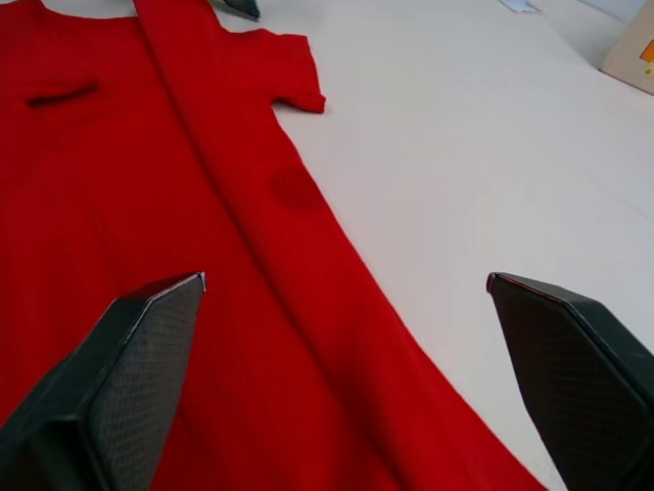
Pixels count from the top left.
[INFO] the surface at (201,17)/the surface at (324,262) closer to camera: the surface at (324,262)
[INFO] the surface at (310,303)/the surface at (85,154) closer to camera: the surface at (310,303)
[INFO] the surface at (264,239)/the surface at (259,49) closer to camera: the surface at (264,239)
